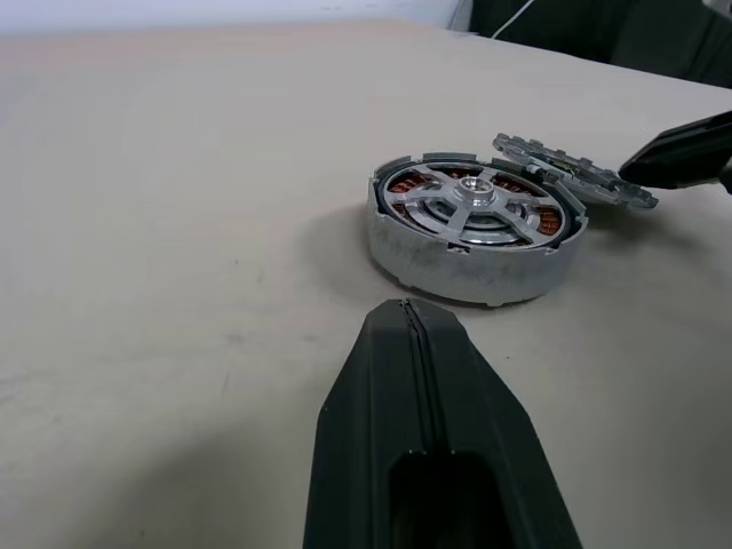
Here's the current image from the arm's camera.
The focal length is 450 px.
* **line length the motor housing at [469, 262] to the spoked rotor at [471, 206] (inches):** 1.4
* **the spoked rotor at [471, 206] behind the motor housing at [469, 262] (depth) (inches):** 1.0
* **point [323, 236] depth value (inches):** 8.2
* **Distance (point [96, 413], point [332, 308]) (inches):** 3.2
* **point [96, 413] z distance from camera (inches):** 4.9
* **point [637, 278] camera range (inches):** 7.7
* **depth at point [240, 336] (inches):** 6.0
* **point [255, 426] camera range (inches):** 4.8
